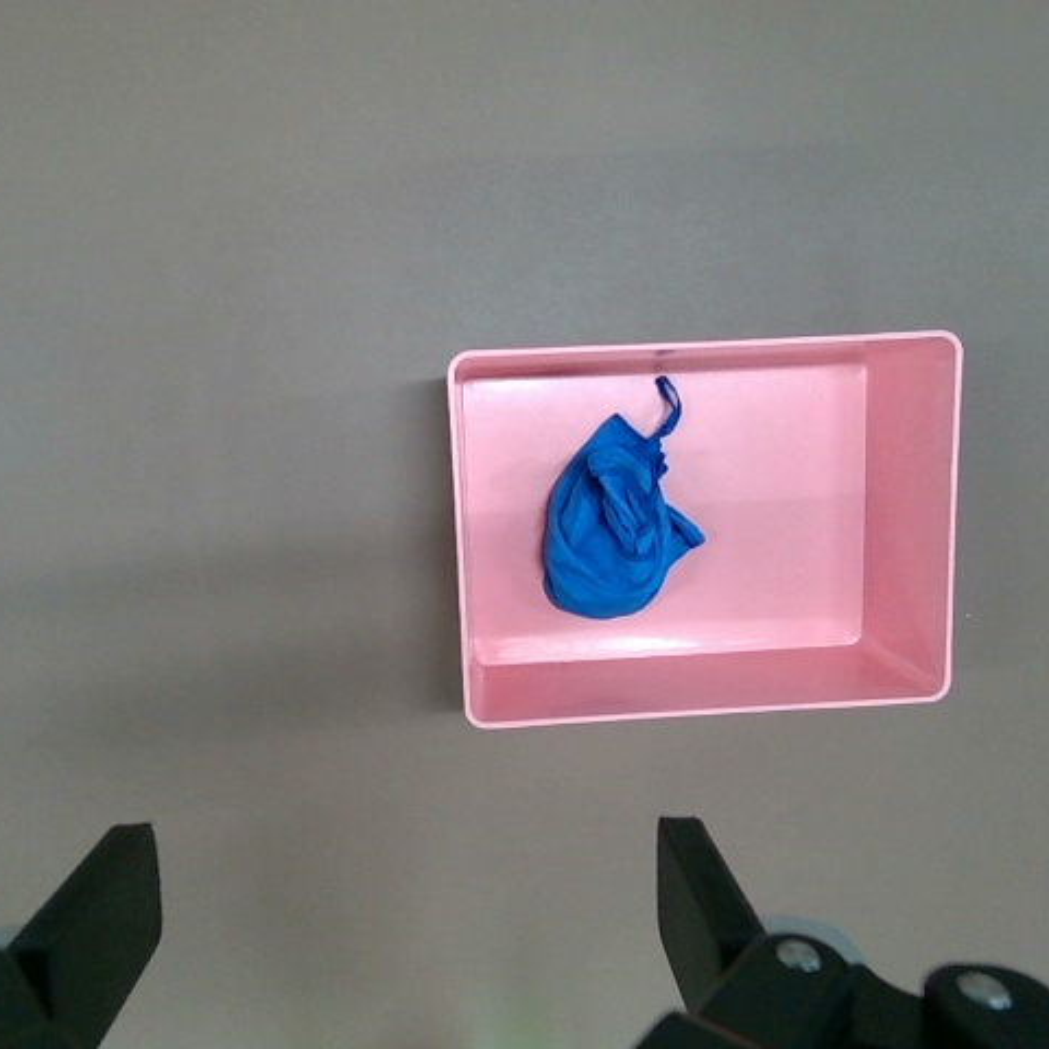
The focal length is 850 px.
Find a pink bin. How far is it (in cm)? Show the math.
Location: (908, 525)
Edge pixels: (458, 540), (953, 519)
Span in pixels = √((953 - 458)² + (540 - 519)²) = 495 px
Physical span ≈ 33.1 cm
Depth = focal length · physical span / span in pixels = 850 · 33.1 / 495 = 56.8 cm
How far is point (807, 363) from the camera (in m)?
0.607
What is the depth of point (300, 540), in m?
0.620
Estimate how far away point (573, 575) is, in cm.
60.0
